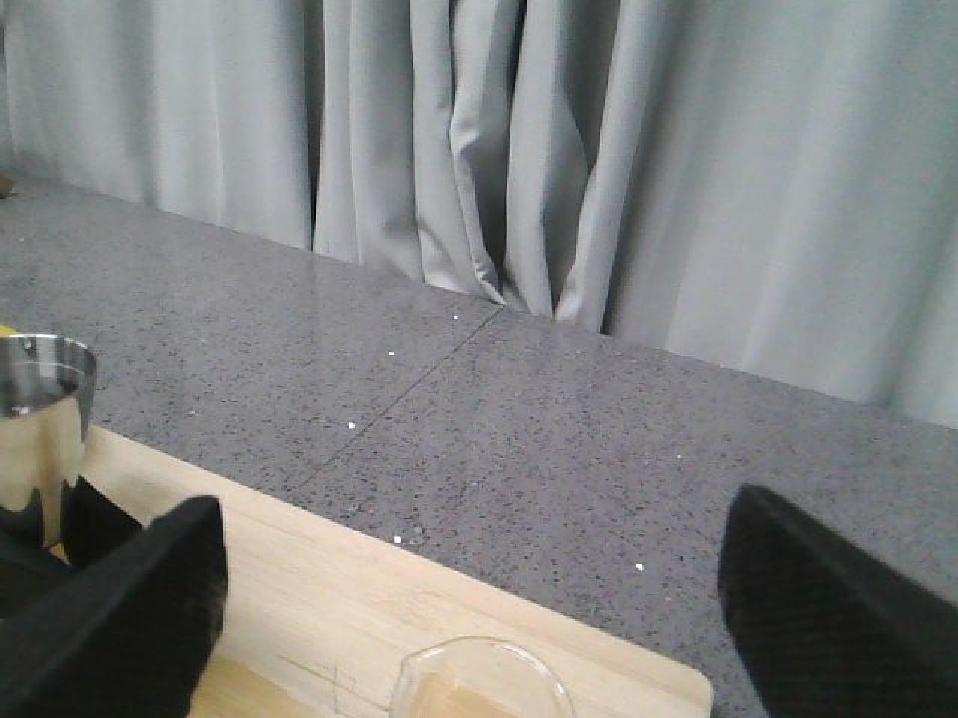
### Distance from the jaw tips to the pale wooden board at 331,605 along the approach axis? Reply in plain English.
Ignoring sideways offset, the pale wooden board at 331,605 is ahead of the fingertips along the approach axis by 0.140 m.

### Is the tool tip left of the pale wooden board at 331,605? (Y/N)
N

